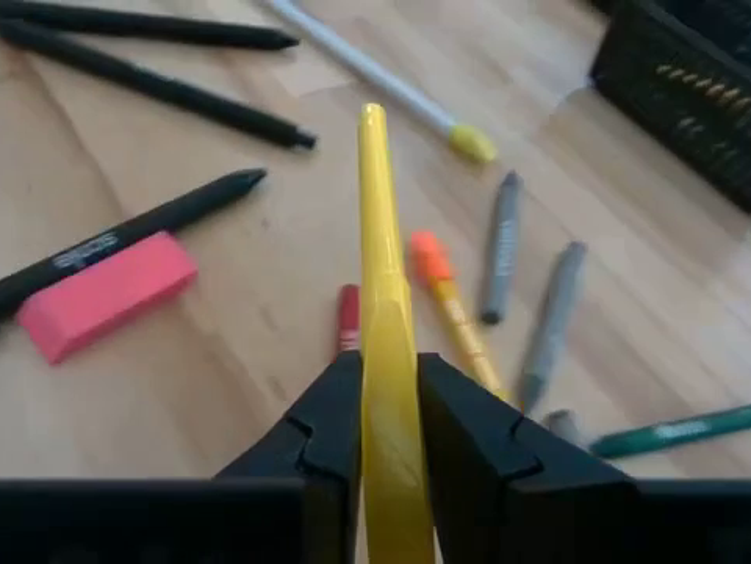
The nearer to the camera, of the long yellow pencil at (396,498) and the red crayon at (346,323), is the long yellow pencil.
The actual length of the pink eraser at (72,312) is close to 2.0 inches.
